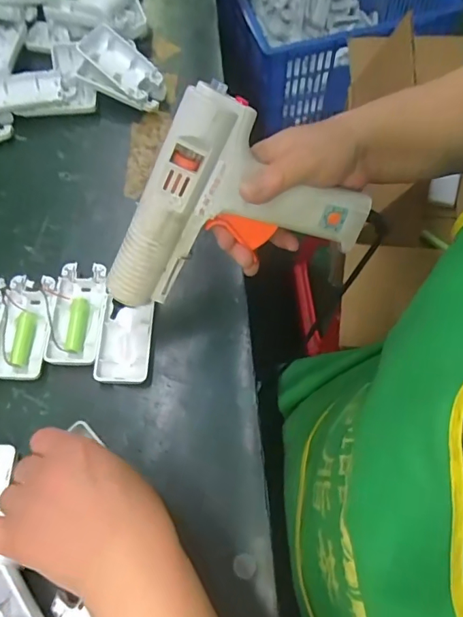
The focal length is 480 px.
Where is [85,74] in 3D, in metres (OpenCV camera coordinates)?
(-0.163, -0.261, 0.531)

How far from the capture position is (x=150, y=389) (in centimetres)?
41.1

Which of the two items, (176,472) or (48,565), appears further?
(176,472)

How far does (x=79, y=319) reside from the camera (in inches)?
16.79

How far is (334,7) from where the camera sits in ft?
4.961

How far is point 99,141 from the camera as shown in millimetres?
524

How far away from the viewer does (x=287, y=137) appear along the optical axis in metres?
0.346

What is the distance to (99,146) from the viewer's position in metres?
0.520

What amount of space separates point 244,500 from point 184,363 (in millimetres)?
124

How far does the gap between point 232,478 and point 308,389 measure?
0.169 meters

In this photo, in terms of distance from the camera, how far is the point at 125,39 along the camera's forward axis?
0.543 m

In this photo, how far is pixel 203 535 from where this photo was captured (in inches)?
14.53

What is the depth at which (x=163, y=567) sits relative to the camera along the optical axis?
10.81 inches

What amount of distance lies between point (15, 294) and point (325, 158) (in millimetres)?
303

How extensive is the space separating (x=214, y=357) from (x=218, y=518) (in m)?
0.132

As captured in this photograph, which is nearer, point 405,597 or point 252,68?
point 405,597

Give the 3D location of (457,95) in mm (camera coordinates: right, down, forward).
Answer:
(166, -156, 348)

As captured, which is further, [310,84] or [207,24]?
[310,84]

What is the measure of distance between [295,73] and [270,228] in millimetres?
1010

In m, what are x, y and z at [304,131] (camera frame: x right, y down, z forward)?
(0.053, -0.129, 0.347)

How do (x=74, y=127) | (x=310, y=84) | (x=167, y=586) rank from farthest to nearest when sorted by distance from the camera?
(x=310, y=84), (x=74, y=127), (x=167, y=586)

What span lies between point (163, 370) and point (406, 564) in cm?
24.9

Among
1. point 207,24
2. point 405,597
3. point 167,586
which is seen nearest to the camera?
point 405,597
